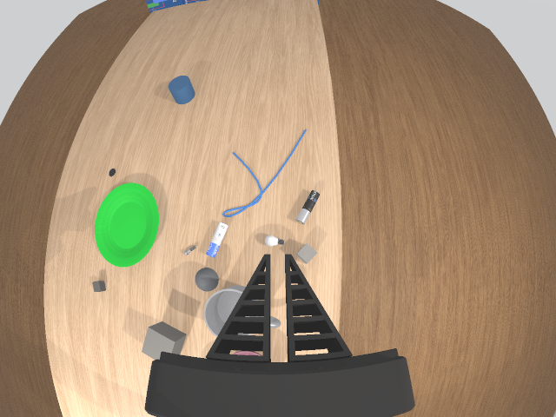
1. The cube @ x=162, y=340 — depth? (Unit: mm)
312 mm
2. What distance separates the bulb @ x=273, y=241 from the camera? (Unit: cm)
39.8 cm
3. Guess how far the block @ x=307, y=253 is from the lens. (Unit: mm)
387 mm
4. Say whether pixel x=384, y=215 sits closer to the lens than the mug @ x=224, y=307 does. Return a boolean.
false
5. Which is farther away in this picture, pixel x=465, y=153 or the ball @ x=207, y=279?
pixel x=465, y=153
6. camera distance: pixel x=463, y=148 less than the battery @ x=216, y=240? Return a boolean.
false
